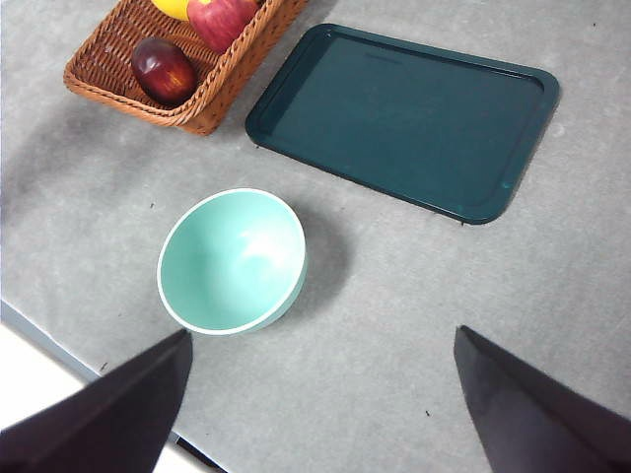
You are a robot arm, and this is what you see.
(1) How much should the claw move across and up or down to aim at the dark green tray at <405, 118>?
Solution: 77 millimetres to the right, 23 millimetres up
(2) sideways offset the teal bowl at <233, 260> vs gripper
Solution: 82 millimetres to the left
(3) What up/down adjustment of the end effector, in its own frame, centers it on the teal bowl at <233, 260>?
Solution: 94 millimetres down
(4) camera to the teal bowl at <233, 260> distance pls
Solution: 400 millimetres
